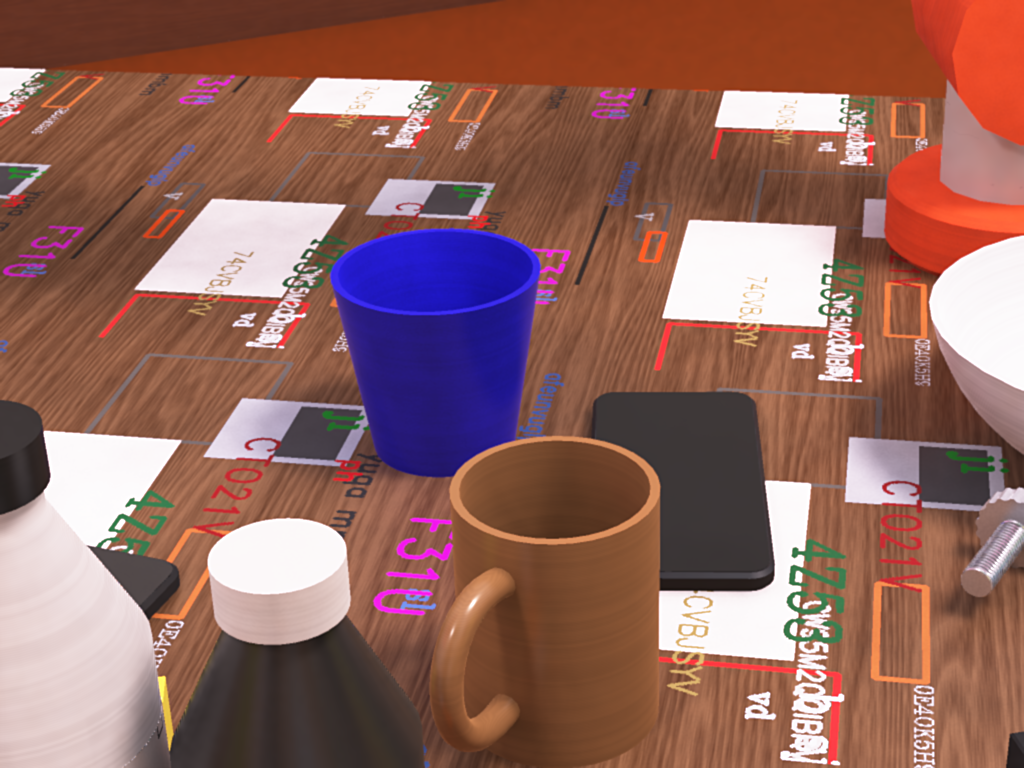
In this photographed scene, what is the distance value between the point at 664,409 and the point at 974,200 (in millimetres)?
224

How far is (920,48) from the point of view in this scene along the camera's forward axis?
375.5cm

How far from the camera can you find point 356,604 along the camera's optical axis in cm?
68.2

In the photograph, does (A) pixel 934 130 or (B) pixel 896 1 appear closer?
(A) pixel 934 130

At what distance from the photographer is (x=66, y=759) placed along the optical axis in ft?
1.350

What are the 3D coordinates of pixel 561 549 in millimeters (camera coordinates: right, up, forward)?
(15, -49, 558)

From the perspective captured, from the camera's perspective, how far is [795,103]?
1145 mm

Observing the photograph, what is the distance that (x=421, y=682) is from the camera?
63.9 centimetres

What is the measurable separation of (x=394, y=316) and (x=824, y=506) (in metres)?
0.182

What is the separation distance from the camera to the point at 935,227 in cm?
90.2

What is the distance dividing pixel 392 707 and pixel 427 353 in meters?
0.312

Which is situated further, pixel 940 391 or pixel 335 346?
pixel 335 346

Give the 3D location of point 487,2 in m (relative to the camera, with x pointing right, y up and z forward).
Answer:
(-0.054, 0.838, 4.133)

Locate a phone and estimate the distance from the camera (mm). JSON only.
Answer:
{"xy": [699, 483], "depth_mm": 734}

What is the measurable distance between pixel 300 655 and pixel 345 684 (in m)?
0.013

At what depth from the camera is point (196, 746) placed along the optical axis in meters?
0.416

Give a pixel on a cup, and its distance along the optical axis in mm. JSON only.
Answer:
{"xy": [439, 359], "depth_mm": 725}

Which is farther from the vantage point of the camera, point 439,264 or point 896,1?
point 896,1

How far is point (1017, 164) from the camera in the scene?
0.893 m
